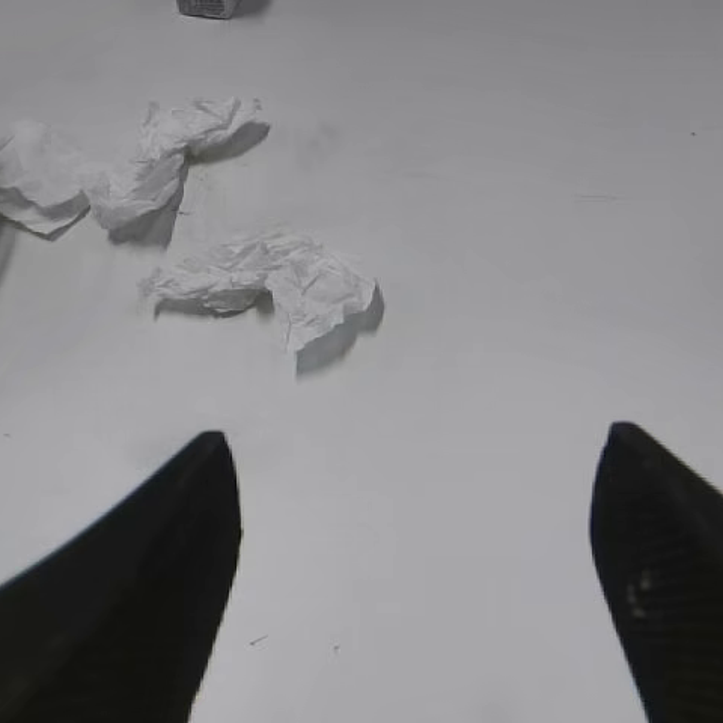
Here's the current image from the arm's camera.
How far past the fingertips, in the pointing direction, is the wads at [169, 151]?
I'd say 360 millimeters.

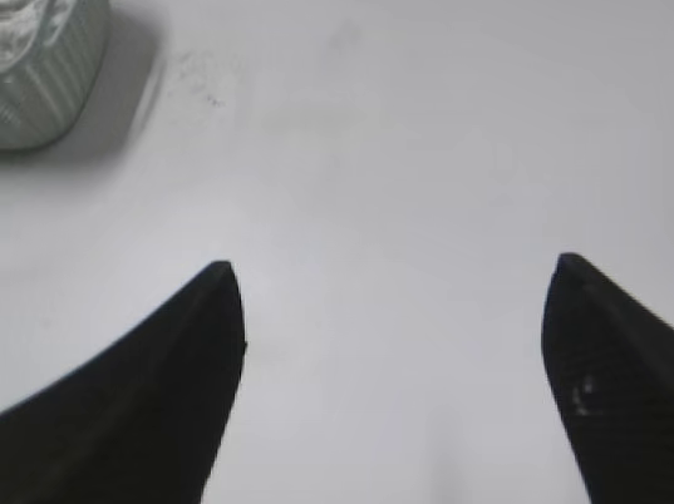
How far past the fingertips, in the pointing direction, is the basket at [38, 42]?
I'd say 223 millimeters.

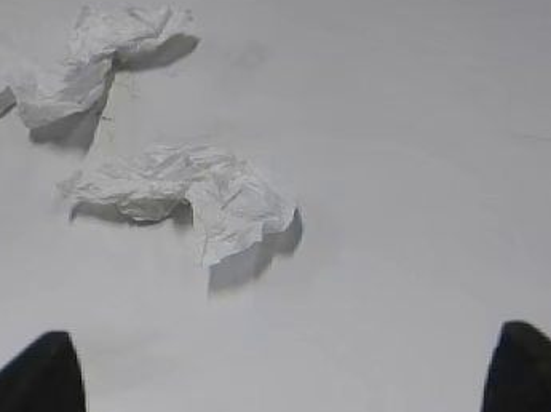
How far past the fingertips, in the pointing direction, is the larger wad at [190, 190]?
I'd say 269 millimeters.

